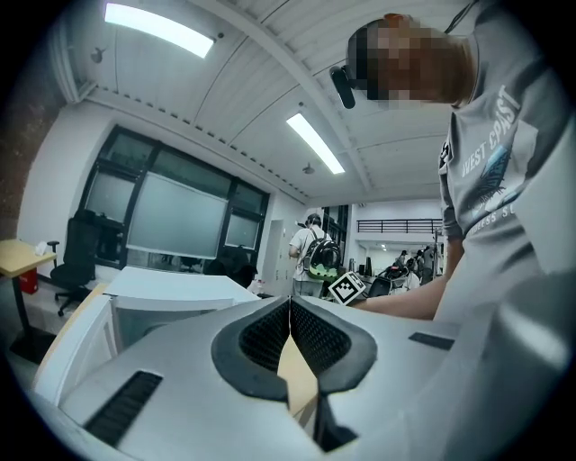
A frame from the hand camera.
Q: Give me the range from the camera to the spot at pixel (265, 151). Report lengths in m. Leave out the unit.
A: 2.25
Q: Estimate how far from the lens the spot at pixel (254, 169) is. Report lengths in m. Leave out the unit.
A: 2.62
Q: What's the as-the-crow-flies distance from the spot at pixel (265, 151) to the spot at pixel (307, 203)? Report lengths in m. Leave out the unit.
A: 2.04
